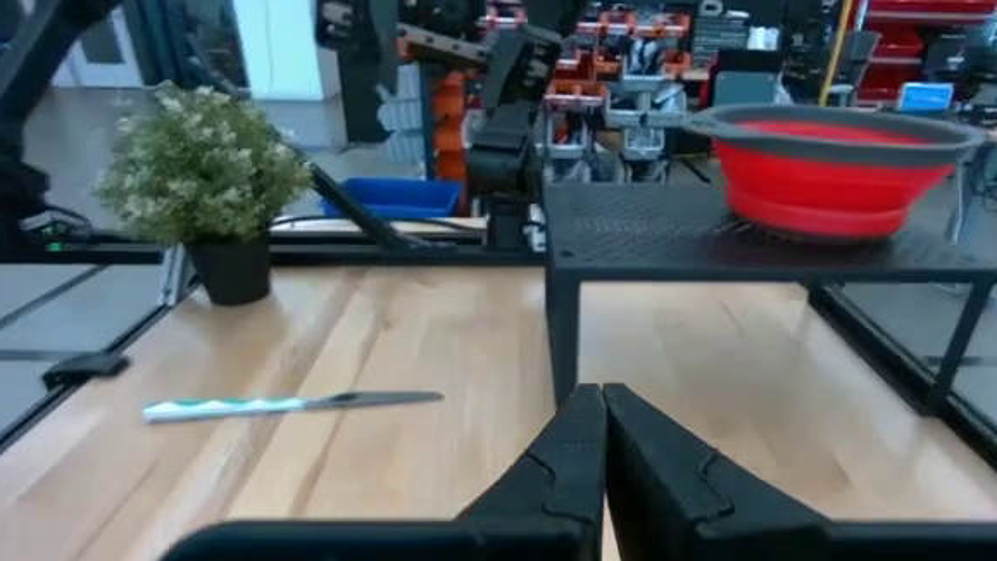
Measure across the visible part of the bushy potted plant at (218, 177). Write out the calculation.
Physical size ≈ 15.5 cm
Endpoints: (164, 243), (266, 119)
Size in pixels = √((266 − 164)² + (243 − 119)²) = 161 px
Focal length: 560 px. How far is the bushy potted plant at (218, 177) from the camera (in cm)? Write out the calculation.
Depth = focal length × physical size / size in pixels = 560 × 15.5 / 161 = 53.9 cm
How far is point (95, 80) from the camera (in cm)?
472.4
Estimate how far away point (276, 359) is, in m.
0.51
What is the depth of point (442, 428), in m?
0.43
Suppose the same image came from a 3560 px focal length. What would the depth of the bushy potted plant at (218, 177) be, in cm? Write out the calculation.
Depth = focal length × physical size / size in pixels = 3560 × 15.5 / 161 = 342.7 cm
